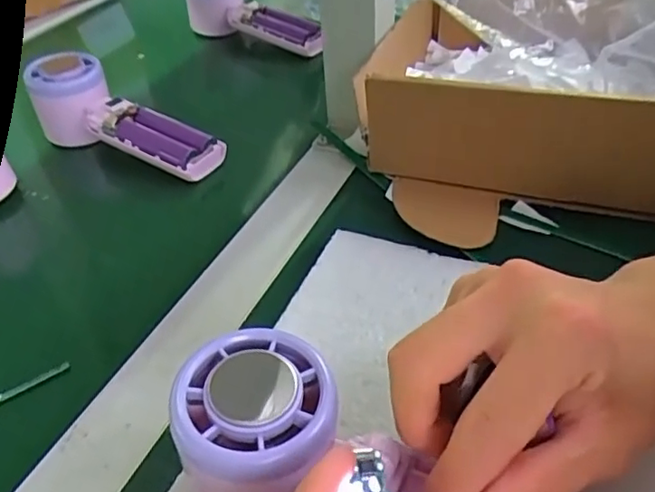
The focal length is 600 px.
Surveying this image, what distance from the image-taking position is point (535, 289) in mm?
187

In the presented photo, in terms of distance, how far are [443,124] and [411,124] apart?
2.0 cm

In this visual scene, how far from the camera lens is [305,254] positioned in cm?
34.6

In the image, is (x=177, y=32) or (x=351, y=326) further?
(x=177, y=32)

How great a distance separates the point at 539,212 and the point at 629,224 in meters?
0.050

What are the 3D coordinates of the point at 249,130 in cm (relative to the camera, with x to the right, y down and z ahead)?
(-10.0, -14.7, 76.7)

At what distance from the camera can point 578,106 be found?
32.0cm

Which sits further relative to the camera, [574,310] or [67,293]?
[67,293]

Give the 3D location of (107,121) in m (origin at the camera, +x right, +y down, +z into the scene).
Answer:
(-0.160, -0.090, 0.437)

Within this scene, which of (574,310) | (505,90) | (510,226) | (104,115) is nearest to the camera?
(574,310)

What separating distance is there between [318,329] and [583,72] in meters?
0.255

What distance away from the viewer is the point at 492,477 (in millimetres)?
174

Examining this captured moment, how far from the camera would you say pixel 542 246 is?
345mm

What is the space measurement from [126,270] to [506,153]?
1.912 feet

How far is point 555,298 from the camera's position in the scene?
0.182 meters

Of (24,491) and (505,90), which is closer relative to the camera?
(24,491)

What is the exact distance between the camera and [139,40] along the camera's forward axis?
80.5 centimetres

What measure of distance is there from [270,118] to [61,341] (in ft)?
1.353

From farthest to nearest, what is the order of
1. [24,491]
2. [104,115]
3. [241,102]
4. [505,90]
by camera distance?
[241,102], [104,115], [505,90], [24,491]

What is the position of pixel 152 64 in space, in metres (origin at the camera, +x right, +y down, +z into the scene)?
(-0.242, -0.251, 0.832)

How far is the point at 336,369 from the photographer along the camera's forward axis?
0.273 metres

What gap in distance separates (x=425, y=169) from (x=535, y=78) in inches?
4.25

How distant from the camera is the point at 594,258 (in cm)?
33.5
